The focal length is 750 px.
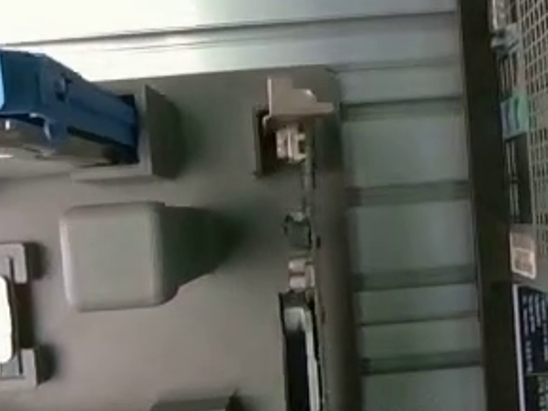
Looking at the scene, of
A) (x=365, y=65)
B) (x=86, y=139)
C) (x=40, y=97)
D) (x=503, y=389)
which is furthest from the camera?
(x=365, y=65)

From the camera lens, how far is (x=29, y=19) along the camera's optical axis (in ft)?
1.19

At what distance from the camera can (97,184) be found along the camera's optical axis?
0.35m

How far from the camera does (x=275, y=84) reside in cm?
22.4

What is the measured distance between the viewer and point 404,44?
34.3cm

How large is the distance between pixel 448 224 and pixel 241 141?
10.3cm

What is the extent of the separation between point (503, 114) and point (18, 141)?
0.20 m

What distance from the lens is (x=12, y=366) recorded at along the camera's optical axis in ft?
1.12

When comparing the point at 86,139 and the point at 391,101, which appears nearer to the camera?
the point at 86,139

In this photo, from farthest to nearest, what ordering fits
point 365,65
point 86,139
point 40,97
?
point 365,65, point 86,139, point 40,97

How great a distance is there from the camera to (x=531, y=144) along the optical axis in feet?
0.93

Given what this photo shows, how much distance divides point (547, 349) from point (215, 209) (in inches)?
6.41

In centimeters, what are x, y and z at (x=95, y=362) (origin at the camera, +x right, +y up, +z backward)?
(-8.1, -7.3, -35.0)

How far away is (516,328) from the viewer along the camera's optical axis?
0.32 m

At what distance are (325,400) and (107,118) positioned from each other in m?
0.13

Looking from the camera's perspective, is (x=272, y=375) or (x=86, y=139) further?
(x=272, y=375)

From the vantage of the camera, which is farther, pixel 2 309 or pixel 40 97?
pixel 2 309

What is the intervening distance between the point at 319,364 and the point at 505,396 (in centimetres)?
10.8

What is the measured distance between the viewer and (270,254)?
34.5 centimetres

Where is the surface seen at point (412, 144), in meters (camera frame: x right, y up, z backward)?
(0.065, 0.028, -0.343)

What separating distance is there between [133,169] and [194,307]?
74mm

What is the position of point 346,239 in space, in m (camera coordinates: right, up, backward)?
(0.034, -0.016, -0.345)

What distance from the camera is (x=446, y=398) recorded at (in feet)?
1.12
